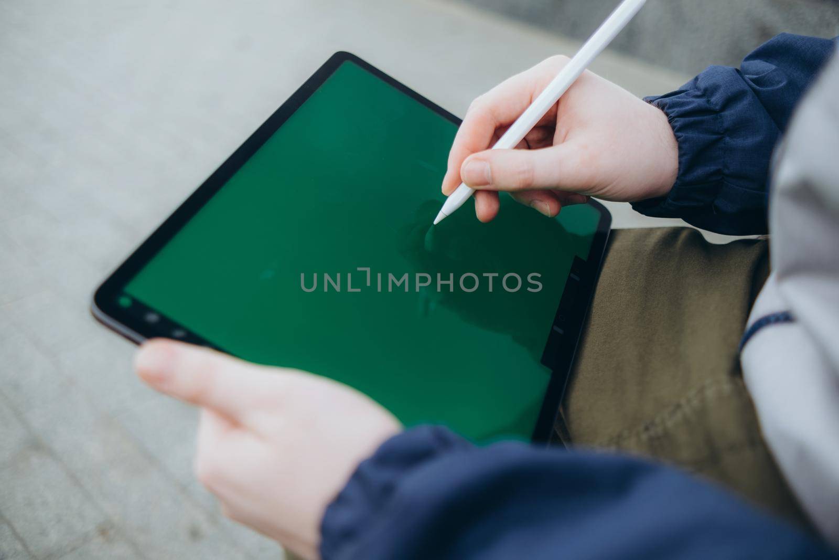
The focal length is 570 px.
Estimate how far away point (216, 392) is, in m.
0.211
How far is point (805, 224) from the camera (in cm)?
20.4
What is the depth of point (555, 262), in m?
0.324
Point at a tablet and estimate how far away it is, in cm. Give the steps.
Pixel: (369, 267)
Opposite edges: (176, 212), (579, 321)
Apparent size = √((579 - 176)² + (321 - 212)²) = 417 px
Actual size ≈ 20.7 cm
Distance from the camera = focal length × actual size / apparent size = 570 × 20.7 / 417 = 28.3 cm
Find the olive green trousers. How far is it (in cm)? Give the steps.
Pixel: (674, 361)
Opposite edges: (644, 230), (701, 474)
Apparent size = √((701 - 644)² + (474 - 230)²) = 251 px
Actual size ≈ 12.1 cm
Distance from the camera = focal length × actual size / apparent size = 570 × 12.1 / 251 = 27.5 cm
